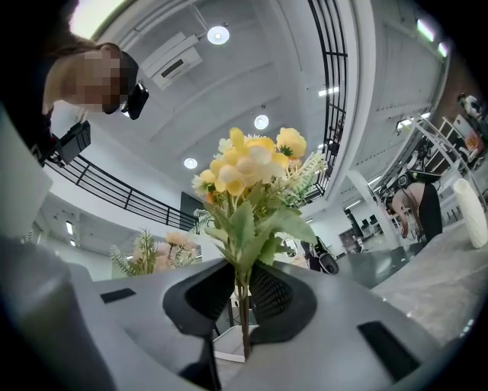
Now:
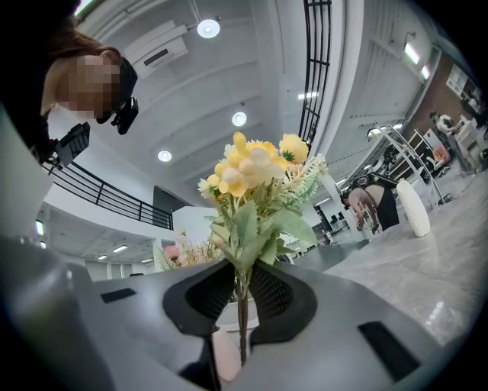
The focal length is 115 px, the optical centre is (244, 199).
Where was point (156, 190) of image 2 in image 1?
[183, 196]
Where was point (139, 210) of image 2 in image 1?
[167, 214]
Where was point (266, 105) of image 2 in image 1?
[287, 105]
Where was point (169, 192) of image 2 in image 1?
[196, 197]
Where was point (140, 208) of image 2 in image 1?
[168, 212]
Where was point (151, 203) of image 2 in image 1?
[178, 208]
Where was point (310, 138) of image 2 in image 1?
[337, 136]
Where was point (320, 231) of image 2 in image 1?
[351, 237]
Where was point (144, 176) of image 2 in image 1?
[172, 182]
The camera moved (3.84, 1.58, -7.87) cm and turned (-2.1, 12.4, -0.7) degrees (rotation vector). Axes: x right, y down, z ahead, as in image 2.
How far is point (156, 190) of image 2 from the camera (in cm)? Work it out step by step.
In image 1: (183, 196)
Lens distortion: too large to triangulate
Depth ≈ 457.9 cm
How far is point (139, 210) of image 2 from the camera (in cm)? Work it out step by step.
In image 1: (167, 214)
Lens distortion: too large to triangulate
Depth ≈ 327.2 cm
